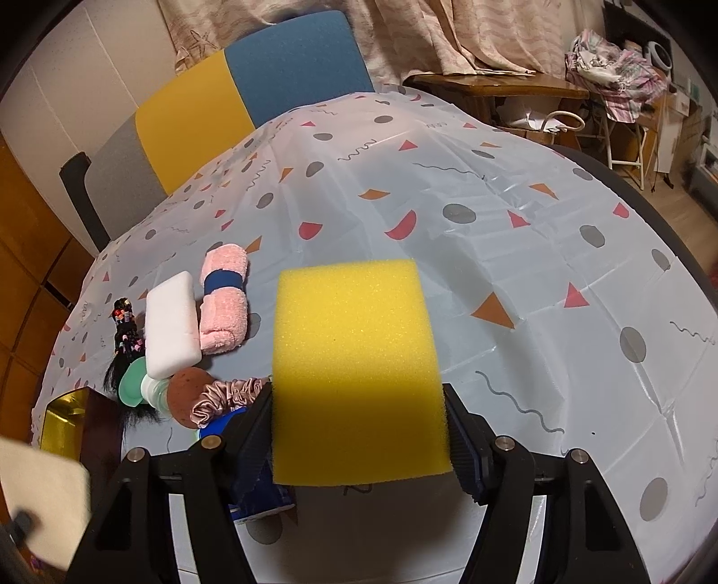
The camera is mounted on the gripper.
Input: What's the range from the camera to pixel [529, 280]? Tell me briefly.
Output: About 17.7 cm.
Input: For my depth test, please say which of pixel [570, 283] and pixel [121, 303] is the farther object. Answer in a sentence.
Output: That would be pixel [121, 303].
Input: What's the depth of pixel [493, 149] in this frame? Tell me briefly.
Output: Roughly 29.7 cm from the viewpoint.
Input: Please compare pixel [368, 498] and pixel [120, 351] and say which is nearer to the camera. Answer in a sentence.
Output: Pixel [368, 498] is closest.
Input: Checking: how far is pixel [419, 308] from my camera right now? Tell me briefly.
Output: About 11.6 cm from the camera.
